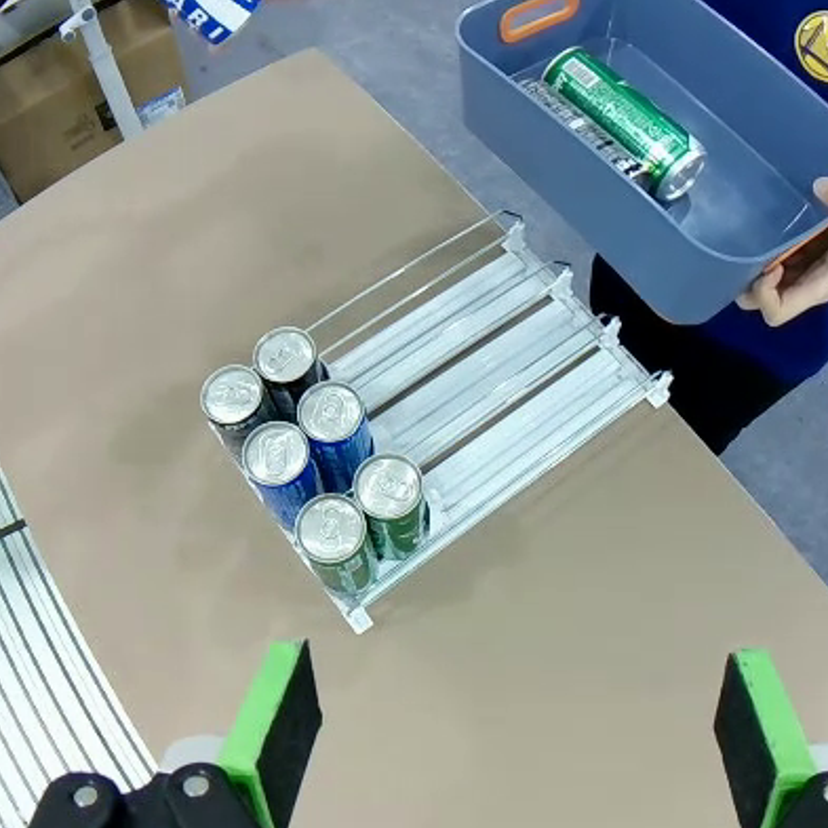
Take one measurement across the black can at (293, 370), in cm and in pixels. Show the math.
Real size ≈ 4.8 cm
Edge pixels: (266, 385), (318, 357)
Apparent size = sqrt((318 - 266)^2 + (385 - 357)^2) = 59 px
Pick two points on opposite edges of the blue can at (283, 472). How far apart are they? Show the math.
Real size ≈ 4.8 cm
Edge pixels: (258, 489), (311, 454)
Apparent size = sqrt((311 - 258)^2 + (489 - 454)^2) = 64 px
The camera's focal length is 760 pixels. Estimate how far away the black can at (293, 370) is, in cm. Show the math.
Distance = focal length * real size / apparent size = 760 * 4.8 / 59 = 61.8 cm
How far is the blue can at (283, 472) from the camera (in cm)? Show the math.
Distance = focal length * real size / apparent size = 760 * 4.8 / 64 = 57.0 cm
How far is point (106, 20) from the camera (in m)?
1.62
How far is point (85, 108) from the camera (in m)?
1.66
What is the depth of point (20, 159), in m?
1.63
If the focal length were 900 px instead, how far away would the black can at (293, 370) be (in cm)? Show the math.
Distance = focal length * real size / apparent size = 900 * 4.8 / 59 = 73.2 cm
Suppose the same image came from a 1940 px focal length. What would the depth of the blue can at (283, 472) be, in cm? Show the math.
Distance = focal length * real size / apparent size = 1940 * 4.8 / 64 = 145.5 cm
